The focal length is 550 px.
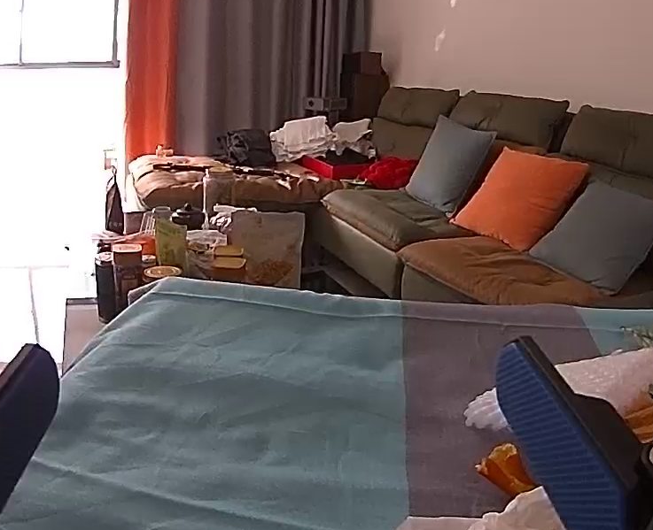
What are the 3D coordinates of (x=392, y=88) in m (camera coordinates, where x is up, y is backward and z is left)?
(1.106, -3.317, -0.429)

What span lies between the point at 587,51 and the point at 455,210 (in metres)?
0.947

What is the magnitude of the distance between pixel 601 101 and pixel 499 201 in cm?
68.4

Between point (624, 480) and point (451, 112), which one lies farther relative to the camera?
point (451, 112)

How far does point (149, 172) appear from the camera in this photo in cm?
264.5

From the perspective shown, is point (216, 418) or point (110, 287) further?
point (110, 287)

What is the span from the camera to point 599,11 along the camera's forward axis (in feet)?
6.528

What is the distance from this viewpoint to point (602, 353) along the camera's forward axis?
1.350ft

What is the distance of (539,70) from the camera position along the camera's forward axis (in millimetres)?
2389

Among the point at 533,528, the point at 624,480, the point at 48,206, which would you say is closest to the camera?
the point at 624,480

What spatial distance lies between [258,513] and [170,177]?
2.401 metres

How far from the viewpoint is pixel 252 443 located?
297 mm

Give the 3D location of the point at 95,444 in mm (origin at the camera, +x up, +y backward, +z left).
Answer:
(-103, -271, 124)

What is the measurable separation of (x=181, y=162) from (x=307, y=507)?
9.584 feet

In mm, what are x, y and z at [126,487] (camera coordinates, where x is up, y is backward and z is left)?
(-113, -242, 95)

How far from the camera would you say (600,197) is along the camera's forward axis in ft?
5.657

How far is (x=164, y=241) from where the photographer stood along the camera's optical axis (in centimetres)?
127.8

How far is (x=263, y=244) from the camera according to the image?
1.227 meters

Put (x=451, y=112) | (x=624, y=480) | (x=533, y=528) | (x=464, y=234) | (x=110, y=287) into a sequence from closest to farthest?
1. (x=624, y=480)
2. (x=533, y=528)
3. (x=110, y=287)
4. (x=464, y=234)
5. (x=451, y=112)

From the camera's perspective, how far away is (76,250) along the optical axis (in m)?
2.628

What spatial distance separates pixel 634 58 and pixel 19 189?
3.802 metres

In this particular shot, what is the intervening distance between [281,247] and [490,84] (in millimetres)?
2017

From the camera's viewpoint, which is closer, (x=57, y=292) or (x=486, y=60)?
(x=57, y=292)
